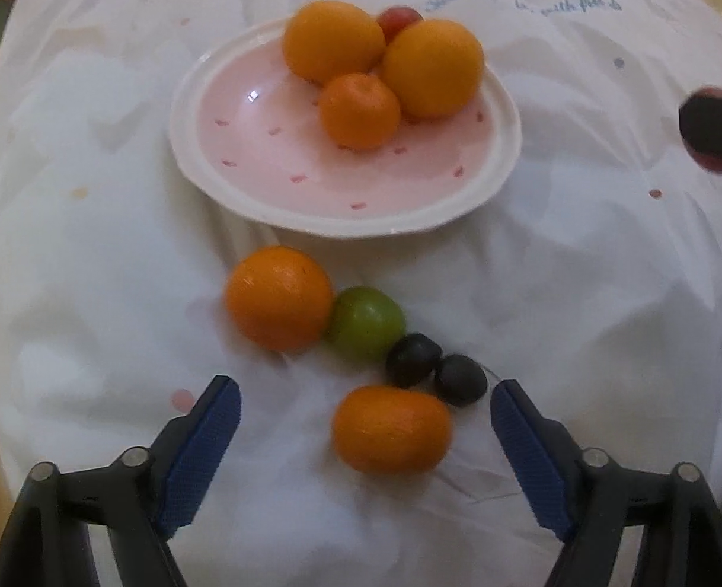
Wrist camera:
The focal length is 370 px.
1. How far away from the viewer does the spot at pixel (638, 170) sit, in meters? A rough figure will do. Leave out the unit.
0.19
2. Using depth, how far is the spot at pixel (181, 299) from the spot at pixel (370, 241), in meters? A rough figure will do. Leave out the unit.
0.09
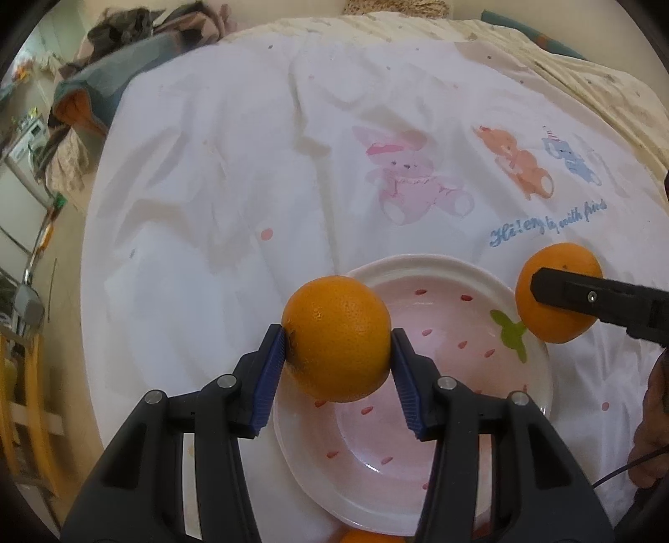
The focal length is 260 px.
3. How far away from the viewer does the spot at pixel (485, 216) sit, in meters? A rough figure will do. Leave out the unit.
0.22
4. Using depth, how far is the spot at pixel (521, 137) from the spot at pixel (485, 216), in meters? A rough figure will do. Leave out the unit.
0.21
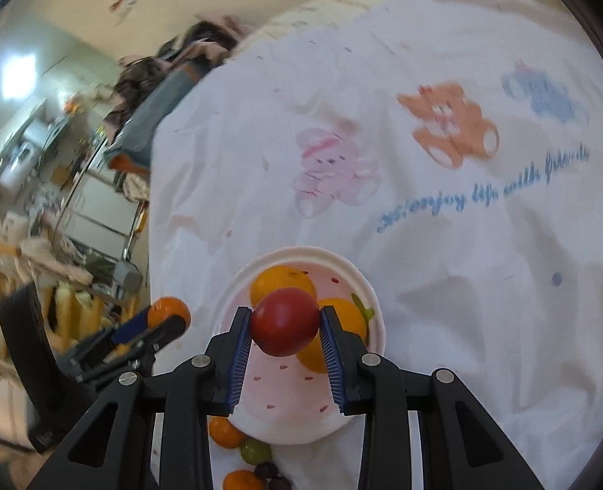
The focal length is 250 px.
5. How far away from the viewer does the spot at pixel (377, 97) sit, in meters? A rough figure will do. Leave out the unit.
0.28
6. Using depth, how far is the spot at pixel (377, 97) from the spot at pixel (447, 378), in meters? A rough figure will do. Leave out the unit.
0.33
